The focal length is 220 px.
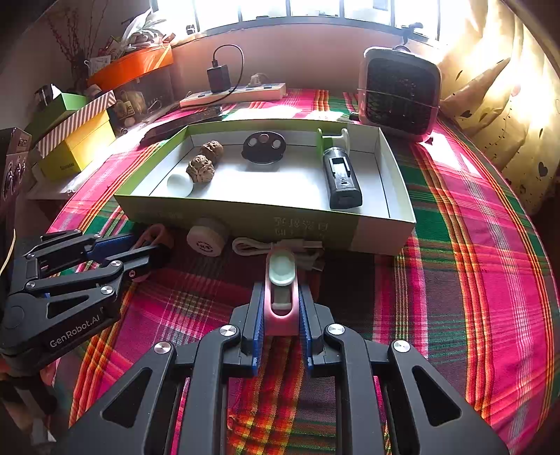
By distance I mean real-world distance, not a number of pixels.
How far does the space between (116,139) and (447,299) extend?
26.29 inches

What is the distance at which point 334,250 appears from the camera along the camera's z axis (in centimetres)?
14.6

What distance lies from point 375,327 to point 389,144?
238 mm

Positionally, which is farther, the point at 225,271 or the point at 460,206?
the point at 460,206

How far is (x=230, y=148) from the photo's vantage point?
0.243 m

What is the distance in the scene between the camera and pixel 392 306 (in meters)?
0.116

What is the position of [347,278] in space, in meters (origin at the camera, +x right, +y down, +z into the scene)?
(0.044, 0.028, 0.132)

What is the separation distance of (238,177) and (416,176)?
0.192 metres

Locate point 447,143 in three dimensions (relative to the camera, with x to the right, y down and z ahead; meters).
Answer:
(0.290, -0.157, 0.260)

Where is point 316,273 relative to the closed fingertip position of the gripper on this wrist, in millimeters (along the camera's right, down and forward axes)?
(23, -12, 7)

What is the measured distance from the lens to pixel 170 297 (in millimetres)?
130

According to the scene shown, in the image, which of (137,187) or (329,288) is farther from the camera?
(137,187)

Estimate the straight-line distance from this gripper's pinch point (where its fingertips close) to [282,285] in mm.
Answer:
22

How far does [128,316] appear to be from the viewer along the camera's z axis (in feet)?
0.394

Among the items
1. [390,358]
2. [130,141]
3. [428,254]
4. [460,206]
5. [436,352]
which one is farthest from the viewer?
[130,141]

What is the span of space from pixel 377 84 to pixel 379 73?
17 mm

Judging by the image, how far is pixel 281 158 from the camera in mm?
208

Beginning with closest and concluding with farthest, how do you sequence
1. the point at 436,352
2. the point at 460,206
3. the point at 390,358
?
the point at 390,358
the point at 436,352
the point at 460,206

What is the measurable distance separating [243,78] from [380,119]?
0.450m

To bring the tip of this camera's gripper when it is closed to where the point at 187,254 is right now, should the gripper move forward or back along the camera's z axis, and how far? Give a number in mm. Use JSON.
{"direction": "forward", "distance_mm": 23}

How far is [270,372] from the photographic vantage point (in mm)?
98

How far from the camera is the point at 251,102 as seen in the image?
382mm

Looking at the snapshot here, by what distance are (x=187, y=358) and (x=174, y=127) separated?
372 millimetres

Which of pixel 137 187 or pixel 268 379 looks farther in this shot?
pixel 137 187

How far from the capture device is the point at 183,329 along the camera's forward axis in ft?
0.381

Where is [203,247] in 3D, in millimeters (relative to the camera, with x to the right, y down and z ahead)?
(-51, 9, 140)

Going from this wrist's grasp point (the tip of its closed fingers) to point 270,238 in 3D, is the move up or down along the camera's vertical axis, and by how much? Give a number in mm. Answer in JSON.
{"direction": "up", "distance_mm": 34}
